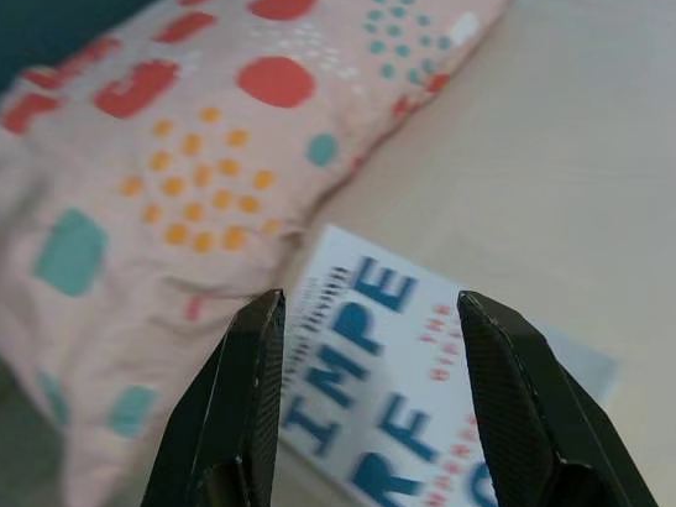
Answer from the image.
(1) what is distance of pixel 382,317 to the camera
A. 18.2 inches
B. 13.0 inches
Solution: B. 13.0 inches
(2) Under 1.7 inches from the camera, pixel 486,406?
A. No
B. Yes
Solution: A. No
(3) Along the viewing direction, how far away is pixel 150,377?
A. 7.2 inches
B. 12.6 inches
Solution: B. 12.6 inches
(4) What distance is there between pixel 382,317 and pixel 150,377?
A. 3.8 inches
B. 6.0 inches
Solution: B. 6.0 inches
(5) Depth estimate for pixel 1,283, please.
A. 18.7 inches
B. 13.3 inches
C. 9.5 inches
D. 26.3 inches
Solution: B. 13.3 inches
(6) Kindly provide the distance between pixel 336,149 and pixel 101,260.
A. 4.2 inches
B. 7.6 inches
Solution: B. 7.6 inches
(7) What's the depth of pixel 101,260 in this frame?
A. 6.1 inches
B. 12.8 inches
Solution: B. 12.8 inches
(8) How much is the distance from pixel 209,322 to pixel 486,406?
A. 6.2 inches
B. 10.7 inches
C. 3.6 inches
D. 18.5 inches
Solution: B. 10.7 inches
